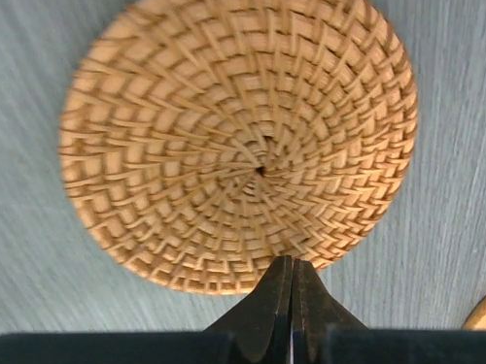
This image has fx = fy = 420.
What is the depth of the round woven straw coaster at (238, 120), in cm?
12.3
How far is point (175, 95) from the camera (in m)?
0.107
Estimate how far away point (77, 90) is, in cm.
9.8
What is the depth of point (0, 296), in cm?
12.9
